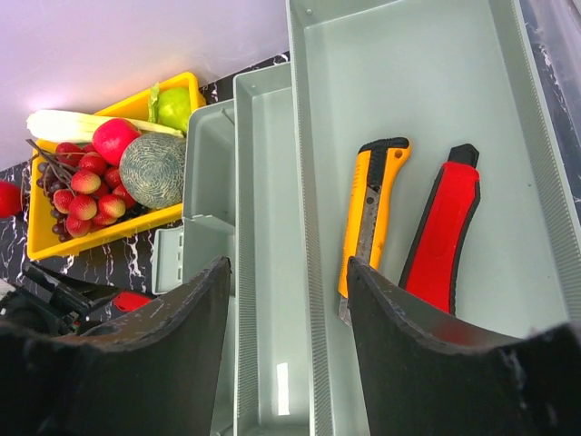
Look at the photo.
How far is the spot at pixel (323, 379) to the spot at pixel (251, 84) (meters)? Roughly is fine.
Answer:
Somewhere around 0.33 m.
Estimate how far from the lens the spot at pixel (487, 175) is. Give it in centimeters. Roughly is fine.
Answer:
I'd estimate 26 cm.
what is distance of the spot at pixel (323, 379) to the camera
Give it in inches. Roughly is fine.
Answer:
Estimated at 9 in.
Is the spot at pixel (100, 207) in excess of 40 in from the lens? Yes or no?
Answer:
No.
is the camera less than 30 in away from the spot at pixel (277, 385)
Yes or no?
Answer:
Yes.
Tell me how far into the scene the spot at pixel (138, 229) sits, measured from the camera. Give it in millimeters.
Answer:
Its depth is about 610 mm.
